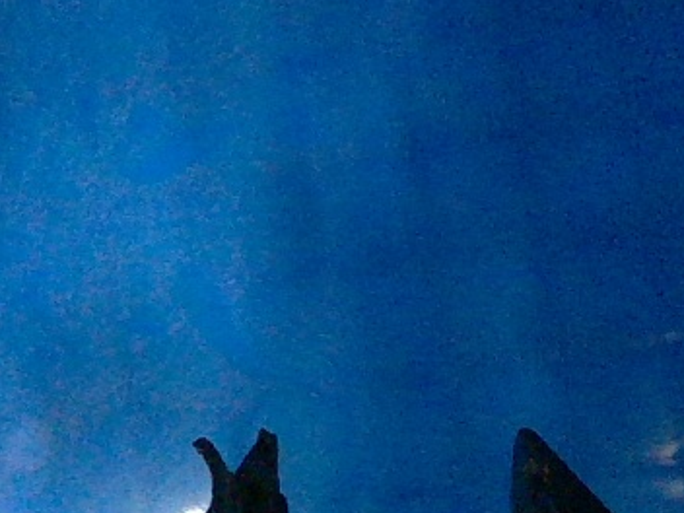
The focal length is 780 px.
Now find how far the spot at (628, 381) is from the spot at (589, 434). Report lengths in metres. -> 0.014 metres
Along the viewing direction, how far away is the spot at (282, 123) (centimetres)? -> 17.6 centimetres
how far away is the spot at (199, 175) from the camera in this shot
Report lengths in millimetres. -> 175 millimetres
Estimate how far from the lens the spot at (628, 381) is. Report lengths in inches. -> 6.5 inches
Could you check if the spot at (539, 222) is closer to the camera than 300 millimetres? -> yes
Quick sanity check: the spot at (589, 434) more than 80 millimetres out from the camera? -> yes
